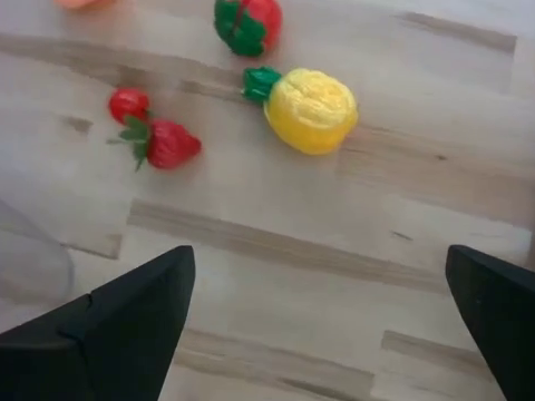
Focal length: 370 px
In this photo, which way should my eyes move to go from the strawberry at x=168, y=145 to the yellow fruit at x=310, y=109, left or right? Answer: Right.
After spinning the image a full circle, would the strawberry at x=168, y=145 lie left or right of centre? Answer: Left.
